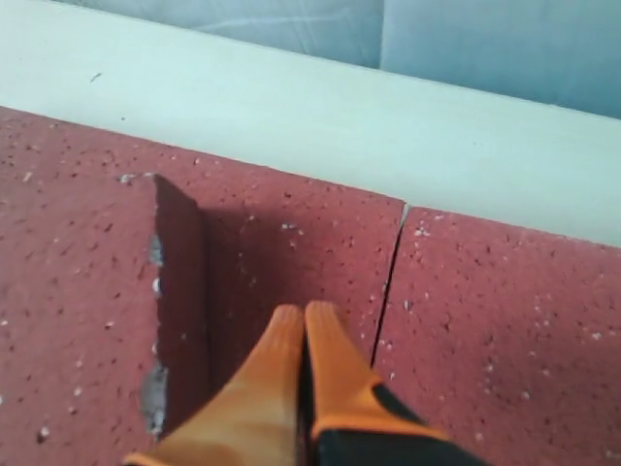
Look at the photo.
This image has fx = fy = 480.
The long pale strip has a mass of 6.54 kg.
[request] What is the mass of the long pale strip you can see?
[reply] The long pale strip has a mass of 6.54 kg.
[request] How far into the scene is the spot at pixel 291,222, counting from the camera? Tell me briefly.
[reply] Somewhere near 197 mm.
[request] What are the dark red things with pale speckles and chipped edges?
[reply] They look like red bricks or blocks with a rough, pitted surface.
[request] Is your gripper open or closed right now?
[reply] Closed, with the fingertips together.
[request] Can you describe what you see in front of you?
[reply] I see dark red, speckled brick-like blocks, with one on the left standing higher than the others and a narrow gap between the two beside it. Behind them runs a smooth pale strip, with a blue-grey surface beyond it. My orange fingertips are at the bottom of the view.
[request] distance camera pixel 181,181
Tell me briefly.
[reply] Looks like 207 mm.
